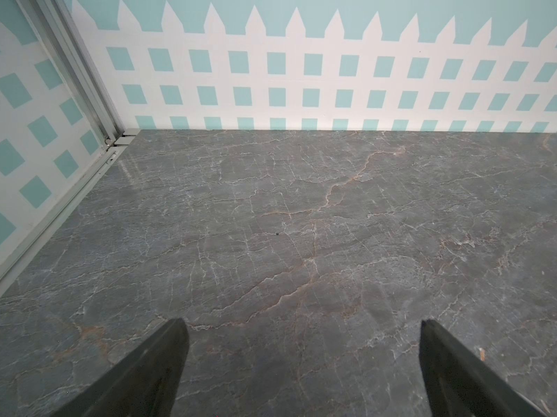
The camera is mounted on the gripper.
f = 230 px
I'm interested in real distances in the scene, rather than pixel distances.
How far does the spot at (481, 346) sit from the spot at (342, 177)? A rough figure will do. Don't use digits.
twenty-one centimetres
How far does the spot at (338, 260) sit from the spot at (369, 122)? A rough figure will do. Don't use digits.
thirty-one centimetres
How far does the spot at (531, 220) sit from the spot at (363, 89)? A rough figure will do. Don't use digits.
thirty centimetres
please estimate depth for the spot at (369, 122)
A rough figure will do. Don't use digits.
forty-three centimetres
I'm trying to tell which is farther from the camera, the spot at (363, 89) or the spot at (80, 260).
the spot at (363, 89)
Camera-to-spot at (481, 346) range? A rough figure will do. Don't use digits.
seventeen centimetres
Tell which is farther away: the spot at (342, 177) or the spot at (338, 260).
the spot at (342, 177)
